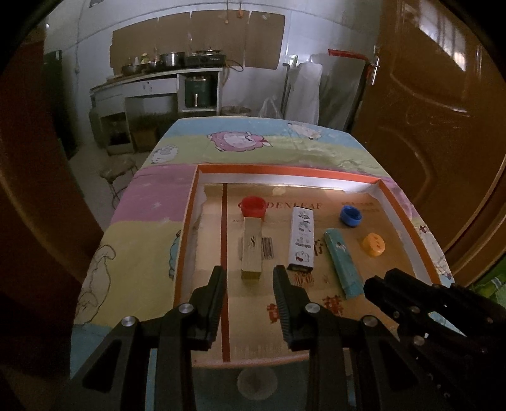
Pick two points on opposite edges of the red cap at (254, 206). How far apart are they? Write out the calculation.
Real size: about 3.2 cm
Edges: (238, 205), (266, 208)
Apparent size = sqrt((266 - 238)^2 + (208 - 205)^2) = 28 px
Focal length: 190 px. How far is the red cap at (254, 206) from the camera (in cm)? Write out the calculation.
Depth = focal length * real size / apparent size = 190 * 3.2 / 28 = 21.7 cm
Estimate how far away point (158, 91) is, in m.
1.157
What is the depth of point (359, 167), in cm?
36.7
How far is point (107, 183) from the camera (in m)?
1.231
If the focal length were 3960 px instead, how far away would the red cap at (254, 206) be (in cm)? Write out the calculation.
Depth = focal length * real size / apparent size = 3960 * 3.2 / 28 = 452.6 cm
